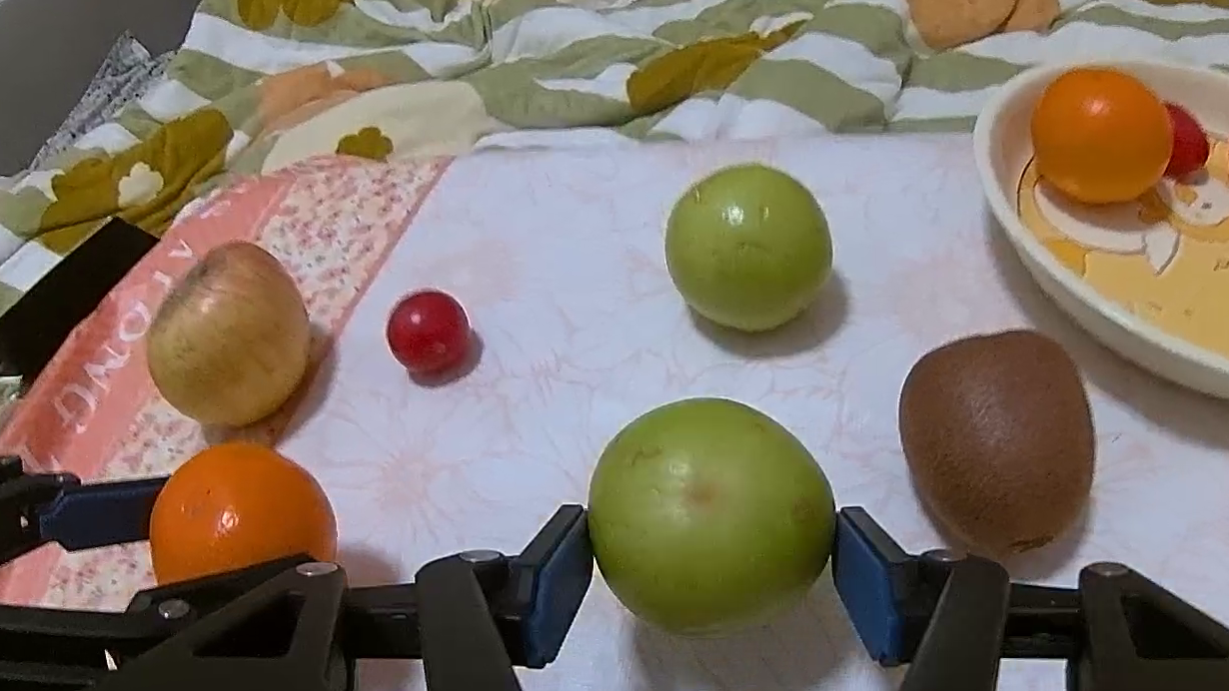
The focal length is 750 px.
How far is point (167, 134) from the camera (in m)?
0.838
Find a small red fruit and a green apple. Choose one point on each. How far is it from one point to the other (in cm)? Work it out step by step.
Small red fruit: at (427, 332), depth ~ 25.4 cm
Green apple: at (709, 512), depth ~ 12.1 cm
Gap across the image ~ 10.5 cm
Depth gap = 25.4 - 12.1 = 13.3 cm
Straight-line distance = sqrt(gap across the image**2 + depth gap**2) = sqrt(10.5**2 + 13.3**2) = 16.9 cm
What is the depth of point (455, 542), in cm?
21.7
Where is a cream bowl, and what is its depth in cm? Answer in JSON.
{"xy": [1221, 102], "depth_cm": 28.0}
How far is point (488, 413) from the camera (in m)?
0.251
